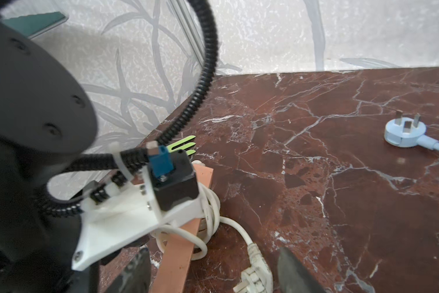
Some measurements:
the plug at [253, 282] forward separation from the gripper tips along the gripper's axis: 5 centimeters
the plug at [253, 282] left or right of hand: right
